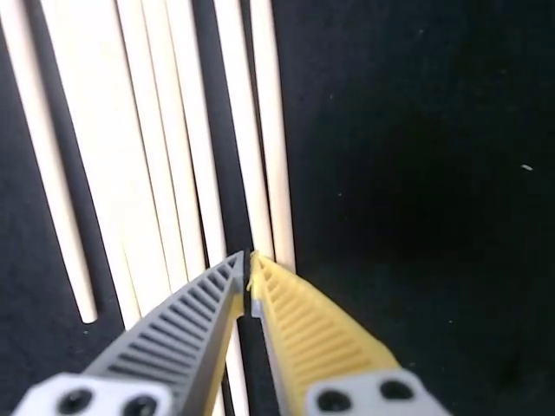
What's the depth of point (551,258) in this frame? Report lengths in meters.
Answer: 0.119 m.
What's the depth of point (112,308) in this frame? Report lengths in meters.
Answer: 0.130 m.
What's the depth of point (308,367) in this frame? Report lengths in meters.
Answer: 0.085 m.
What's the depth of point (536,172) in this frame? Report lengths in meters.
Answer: 0.108 m.
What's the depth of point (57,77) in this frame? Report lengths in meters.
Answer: 0.102 m.
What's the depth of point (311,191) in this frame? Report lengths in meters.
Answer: 0.112 m.
